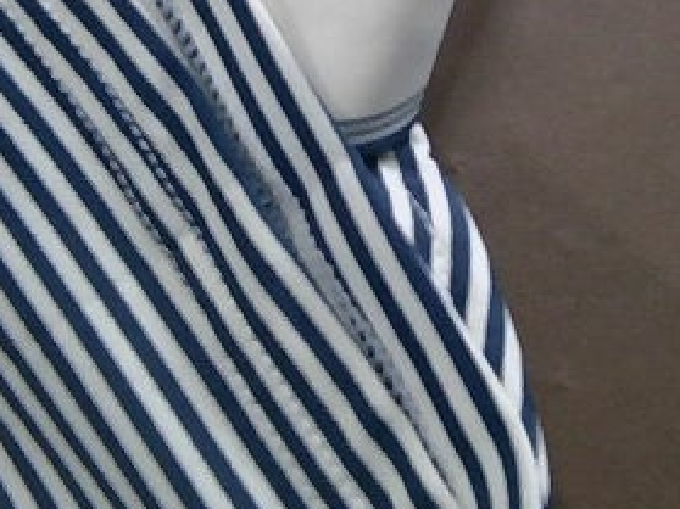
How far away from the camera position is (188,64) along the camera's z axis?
0.621ft

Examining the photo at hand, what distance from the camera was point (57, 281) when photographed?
0.626 feet

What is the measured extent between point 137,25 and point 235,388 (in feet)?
0.209

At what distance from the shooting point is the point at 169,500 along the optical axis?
18.6 centimetres

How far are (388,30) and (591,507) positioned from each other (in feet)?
0.283

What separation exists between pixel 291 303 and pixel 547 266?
0.144 ft

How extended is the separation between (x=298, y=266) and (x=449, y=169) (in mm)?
32

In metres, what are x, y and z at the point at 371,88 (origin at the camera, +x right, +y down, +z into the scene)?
(0.005, -0.027, 0.186)

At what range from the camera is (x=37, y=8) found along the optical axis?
0.197 meters

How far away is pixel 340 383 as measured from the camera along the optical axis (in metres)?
0.182

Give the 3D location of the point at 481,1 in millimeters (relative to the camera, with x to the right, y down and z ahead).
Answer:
(25, -44, 194)

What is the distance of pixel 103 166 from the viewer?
194 mm

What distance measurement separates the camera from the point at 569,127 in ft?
0.626

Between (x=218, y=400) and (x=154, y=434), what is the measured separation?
12 mm

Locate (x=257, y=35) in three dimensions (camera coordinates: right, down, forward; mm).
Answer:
(-14, -36, 185)

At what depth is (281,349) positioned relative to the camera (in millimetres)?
185

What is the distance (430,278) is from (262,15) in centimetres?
5.1

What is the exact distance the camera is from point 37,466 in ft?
0.646
